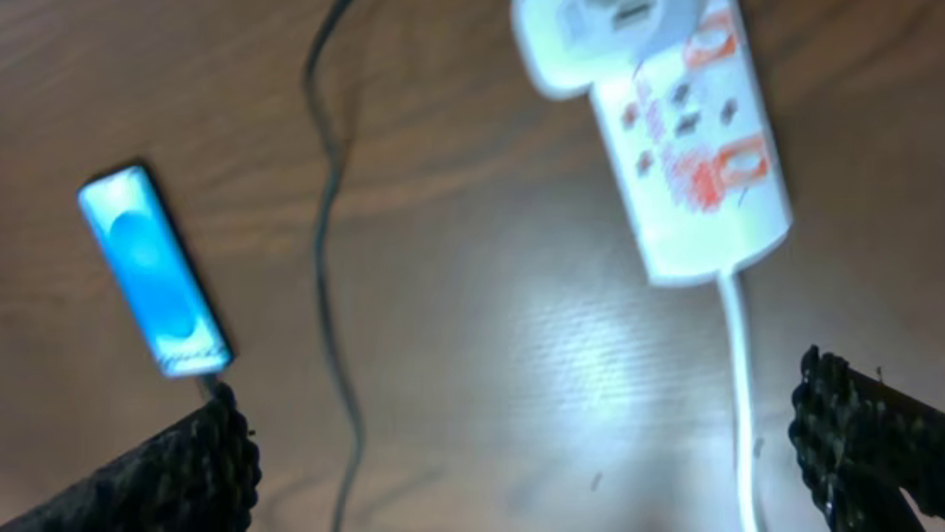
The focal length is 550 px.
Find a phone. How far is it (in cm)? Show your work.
Pixel: (122, 207)
Opposite edges: (107, 173), (199, 373)
Size in the image = √((199 − 107)² + (373 − 173)²) = 220 px
Real size ≈ 16.0 cm
Depth = focal length × real size / size in the image = 550 × 16.0 / 220 = 40.0 cm
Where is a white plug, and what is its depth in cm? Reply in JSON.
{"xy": [588, 31], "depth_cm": 20.7}
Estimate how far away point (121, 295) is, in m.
0.432
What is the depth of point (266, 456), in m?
0.435
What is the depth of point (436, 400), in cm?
36.2
